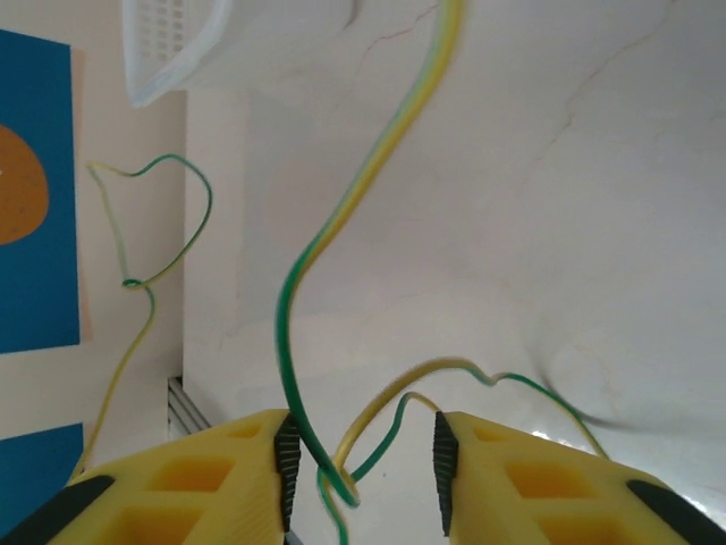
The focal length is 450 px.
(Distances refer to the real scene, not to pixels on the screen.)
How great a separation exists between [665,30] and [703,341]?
0.11 meters

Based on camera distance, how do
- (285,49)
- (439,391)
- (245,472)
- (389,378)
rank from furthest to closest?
(285,49) > (389,378) > (439,391) > (245,472)

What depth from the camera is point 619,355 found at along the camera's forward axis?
0.585ft

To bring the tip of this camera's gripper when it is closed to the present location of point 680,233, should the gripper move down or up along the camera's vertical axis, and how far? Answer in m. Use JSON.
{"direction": "up", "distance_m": 0.048}

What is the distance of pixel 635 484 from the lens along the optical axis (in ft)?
0.21

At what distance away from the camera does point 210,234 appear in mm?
551

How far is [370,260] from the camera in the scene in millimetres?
303

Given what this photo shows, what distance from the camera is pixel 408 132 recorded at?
0.881ft

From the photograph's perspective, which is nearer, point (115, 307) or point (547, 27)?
point (547, 27)

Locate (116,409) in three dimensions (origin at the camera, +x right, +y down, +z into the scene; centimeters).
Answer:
(-38.4, 21.4, 69.3)

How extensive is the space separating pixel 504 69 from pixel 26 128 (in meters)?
0.62

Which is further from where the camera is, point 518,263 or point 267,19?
point 267,19

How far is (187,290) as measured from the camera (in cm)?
63.4

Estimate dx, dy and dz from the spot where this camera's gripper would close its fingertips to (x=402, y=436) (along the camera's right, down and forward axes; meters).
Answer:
(0.025, 0.071, 0.191)

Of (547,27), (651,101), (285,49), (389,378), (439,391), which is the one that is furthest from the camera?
(285,49)

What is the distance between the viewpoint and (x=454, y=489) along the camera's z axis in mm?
76

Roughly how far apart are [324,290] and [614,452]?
0.22 meters

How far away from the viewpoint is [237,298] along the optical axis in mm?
490

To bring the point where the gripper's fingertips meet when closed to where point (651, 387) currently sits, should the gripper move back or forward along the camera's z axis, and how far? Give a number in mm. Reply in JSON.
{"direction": "forward", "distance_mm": 76}

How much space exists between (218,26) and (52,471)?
71.0 cm

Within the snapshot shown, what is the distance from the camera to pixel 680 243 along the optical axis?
16.0 centimetres

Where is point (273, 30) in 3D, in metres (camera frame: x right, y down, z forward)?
(-0.054, -0.150, 0.273)

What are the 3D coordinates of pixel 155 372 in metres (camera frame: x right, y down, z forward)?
(-0.333, 0.163, 0.720)

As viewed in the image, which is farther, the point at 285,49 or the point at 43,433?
the point at 43,433

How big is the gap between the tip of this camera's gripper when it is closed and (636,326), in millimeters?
134

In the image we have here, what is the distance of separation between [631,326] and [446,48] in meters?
0.17

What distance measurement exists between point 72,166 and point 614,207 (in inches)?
26.21
